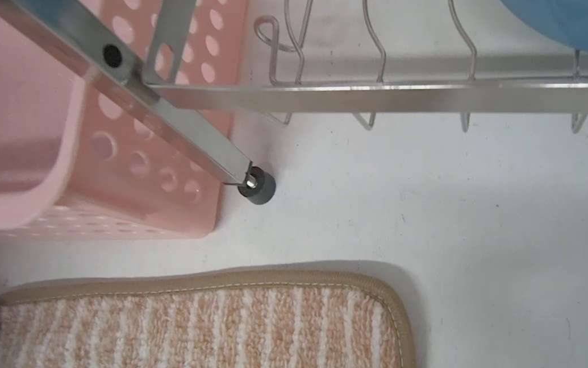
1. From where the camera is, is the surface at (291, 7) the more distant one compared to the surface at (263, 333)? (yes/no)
yes
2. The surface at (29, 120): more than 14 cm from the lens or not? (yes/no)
yes
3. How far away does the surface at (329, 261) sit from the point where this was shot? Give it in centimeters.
17.4 cm
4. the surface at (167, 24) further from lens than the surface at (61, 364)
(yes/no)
no
